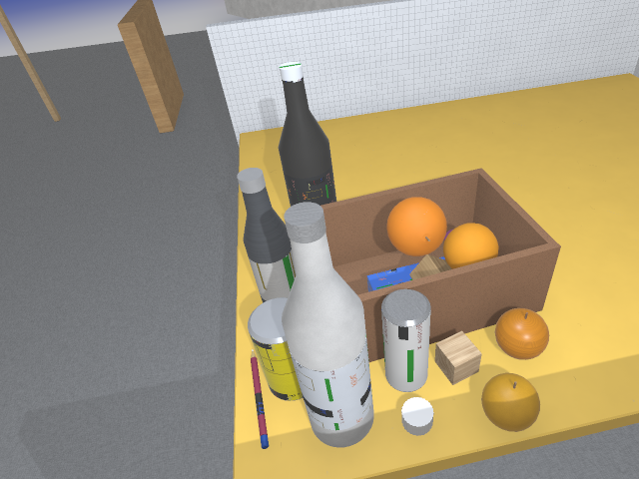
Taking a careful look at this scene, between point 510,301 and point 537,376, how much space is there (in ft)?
0.32

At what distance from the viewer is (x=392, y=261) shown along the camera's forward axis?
2.352 ft

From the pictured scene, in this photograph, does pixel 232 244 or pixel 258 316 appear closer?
pixel 258 316

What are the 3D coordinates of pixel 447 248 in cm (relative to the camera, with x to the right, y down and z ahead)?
(16.8, 1.2, 57.5)

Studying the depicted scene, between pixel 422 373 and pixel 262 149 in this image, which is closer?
pixel 422 373

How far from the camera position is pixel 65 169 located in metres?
2.57

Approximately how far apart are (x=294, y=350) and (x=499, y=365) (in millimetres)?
294

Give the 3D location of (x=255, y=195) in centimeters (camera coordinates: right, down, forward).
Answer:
(-7.5, -5.2, 53.5)

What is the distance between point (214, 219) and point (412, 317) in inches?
66.10

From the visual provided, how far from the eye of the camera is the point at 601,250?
0.68m

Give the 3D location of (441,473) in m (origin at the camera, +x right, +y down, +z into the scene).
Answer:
(0.301, 0.576, 1.082)

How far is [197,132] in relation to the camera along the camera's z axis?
8.995 ft

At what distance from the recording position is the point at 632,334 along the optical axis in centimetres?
55.6

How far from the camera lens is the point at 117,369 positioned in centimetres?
147.1

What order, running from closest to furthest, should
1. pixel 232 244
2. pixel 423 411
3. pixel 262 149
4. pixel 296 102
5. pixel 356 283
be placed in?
pixel 423 411 < pixel 296 102 < pixel 356 283 < pixel 262 149 < pixel 232 244

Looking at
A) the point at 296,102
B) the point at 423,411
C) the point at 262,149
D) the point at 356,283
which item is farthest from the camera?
the point at 262,149

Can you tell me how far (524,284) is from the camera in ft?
1.84

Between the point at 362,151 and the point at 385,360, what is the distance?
590 millimetres

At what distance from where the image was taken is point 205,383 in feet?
4.54

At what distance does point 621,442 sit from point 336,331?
1.10 m

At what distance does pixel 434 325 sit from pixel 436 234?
11.9 centimetres

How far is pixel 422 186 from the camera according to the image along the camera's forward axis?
0.67m

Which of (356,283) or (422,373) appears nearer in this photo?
(422,373)
